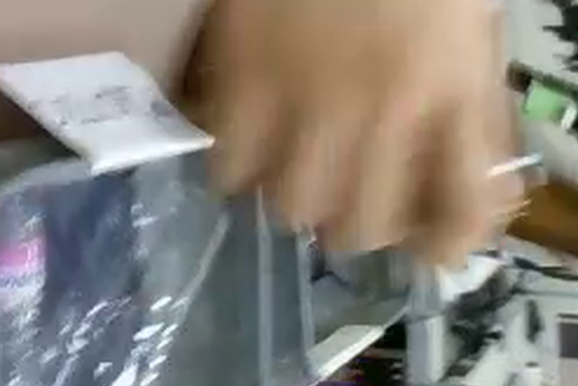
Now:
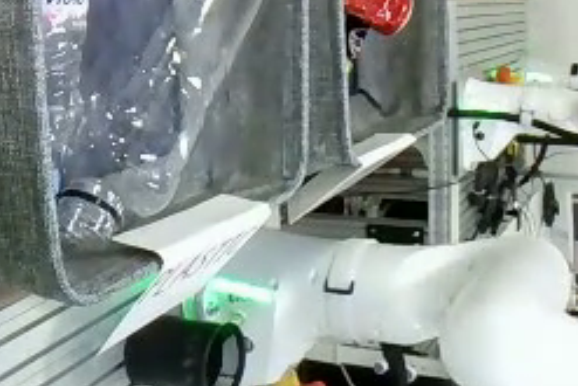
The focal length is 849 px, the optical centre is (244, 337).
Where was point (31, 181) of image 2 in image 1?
out of view
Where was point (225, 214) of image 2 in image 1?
out of view
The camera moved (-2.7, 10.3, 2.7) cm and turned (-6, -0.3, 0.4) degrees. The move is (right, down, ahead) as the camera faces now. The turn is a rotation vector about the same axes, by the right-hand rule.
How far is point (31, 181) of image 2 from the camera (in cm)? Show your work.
In image 1: out of view, so can't triangulate
Estimated depth ≈ 39.4 cm
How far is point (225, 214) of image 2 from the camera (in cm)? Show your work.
In image 1: out of view, so can't triangulate
Estimated depth ≈ 56.5 cm
